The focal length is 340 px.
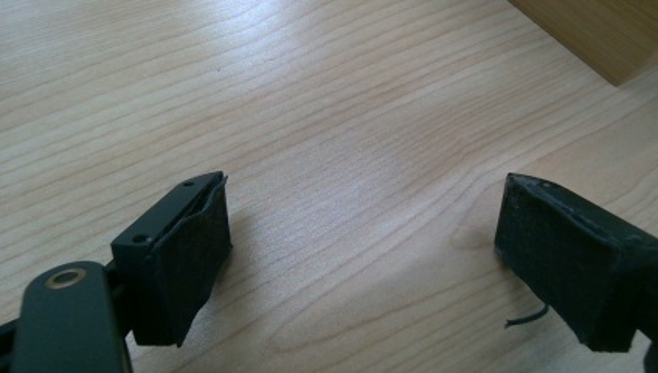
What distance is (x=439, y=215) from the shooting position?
0.354 ft

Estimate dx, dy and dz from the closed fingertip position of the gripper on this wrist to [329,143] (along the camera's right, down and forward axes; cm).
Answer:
(-0.9, -2.3, 0.6)

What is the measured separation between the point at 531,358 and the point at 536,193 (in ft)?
0.156

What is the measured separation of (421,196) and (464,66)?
0.062 metres

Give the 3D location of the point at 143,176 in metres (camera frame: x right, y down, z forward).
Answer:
(-0.063, -0.004, 0.115)

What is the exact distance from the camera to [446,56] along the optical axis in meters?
0.137

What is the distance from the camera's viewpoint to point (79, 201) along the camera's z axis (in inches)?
4.36

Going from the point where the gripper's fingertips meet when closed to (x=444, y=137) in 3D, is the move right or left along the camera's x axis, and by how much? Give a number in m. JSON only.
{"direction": "right", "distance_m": 0.032}

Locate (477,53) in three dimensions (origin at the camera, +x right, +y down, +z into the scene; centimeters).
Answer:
(6.1, -5.5, 13.8)

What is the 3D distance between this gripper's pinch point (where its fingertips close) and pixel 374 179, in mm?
11

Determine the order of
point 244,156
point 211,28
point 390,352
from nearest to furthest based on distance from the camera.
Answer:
point 390,352 → point 244,156 → point 211,28

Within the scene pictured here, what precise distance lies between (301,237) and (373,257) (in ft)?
0.075

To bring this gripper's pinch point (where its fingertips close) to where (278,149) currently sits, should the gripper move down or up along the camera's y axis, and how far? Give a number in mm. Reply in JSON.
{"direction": "up", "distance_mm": 20}

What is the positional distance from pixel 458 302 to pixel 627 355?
0.126 ft

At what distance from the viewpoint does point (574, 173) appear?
0.374 feet

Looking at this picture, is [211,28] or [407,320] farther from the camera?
[211,28]

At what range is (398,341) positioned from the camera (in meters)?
0.092

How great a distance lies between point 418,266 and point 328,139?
53mm

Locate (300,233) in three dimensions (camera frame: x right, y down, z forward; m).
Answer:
(-0.009, 0.015, 0.106)

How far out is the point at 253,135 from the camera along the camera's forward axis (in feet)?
0.397

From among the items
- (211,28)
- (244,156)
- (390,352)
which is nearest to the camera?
(390,352)

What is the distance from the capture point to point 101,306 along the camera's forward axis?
5.5cm

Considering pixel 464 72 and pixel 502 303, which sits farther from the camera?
pixel 464 72

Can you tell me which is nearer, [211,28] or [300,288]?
[300,288]

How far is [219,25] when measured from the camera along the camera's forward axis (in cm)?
14.5

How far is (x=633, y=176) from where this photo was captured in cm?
11.3
